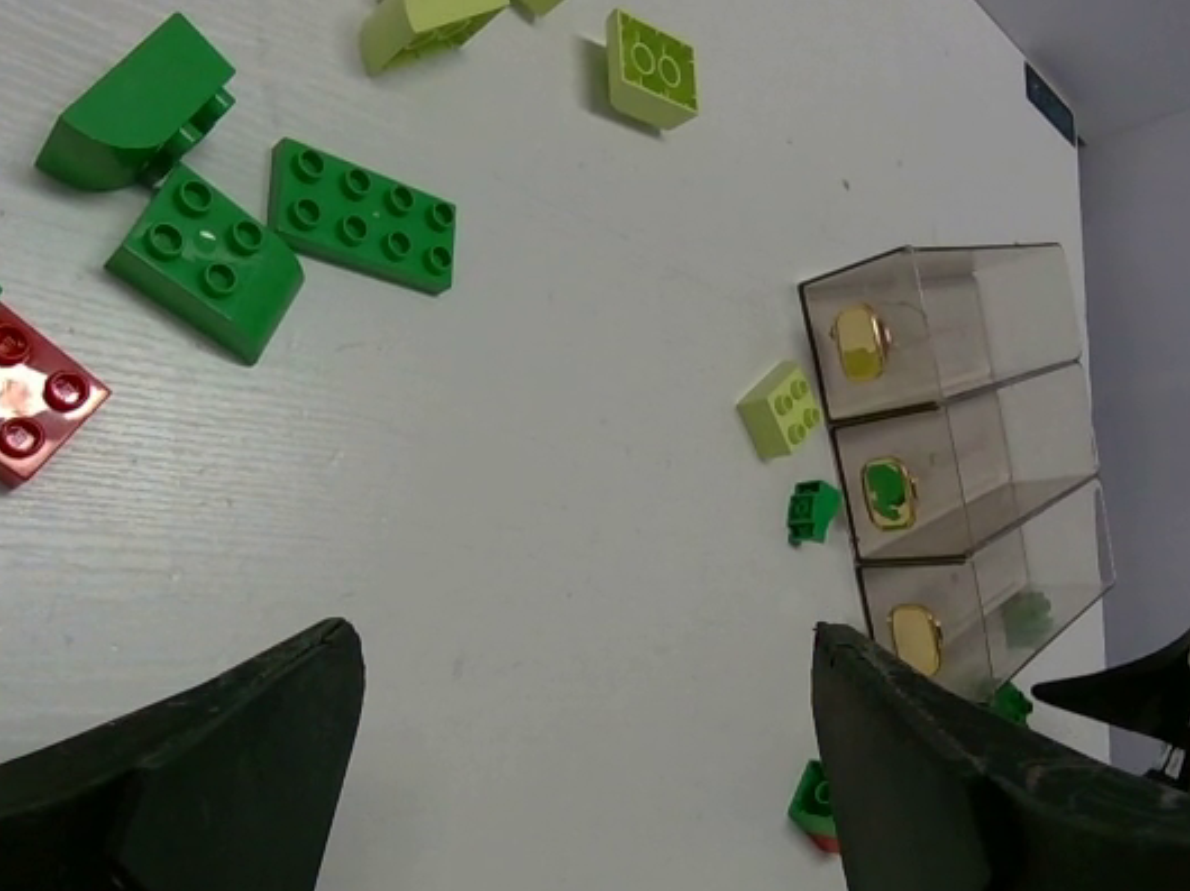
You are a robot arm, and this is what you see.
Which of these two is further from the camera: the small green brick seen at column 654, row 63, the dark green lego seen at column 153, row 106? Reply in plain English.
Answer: As for the small green brick seen at column 654, row 63 and the dark green lego seen at column 153, row 106, the farther away is the small green brick.
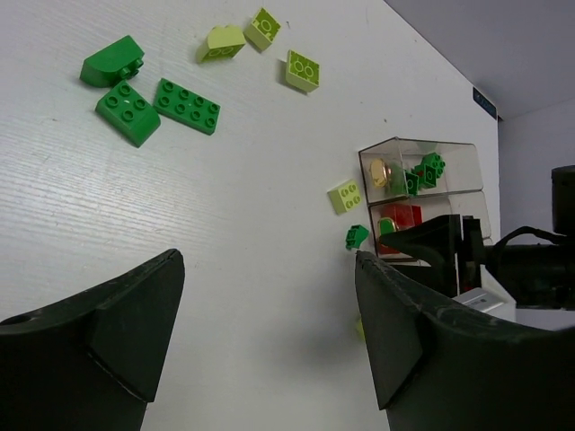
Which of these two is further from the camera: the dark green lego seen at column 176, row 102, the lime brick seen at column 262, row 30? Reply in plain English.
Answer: As for the dark green lego seen at column 176, row 102 and the lime brick seen at column 262, row 30, the farther away is the lime brick.
